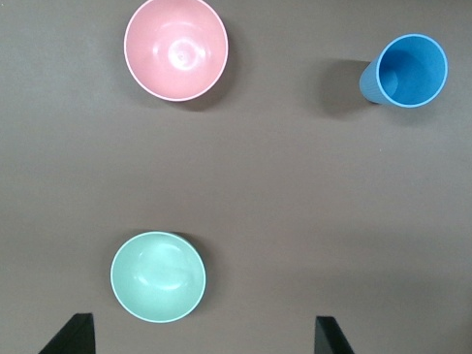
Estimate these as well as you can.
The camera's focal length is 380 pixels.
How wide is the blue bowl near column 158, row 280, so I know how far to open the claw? 13.7 centimeters
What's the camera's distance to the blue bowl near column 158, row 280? 58.3 centimeters
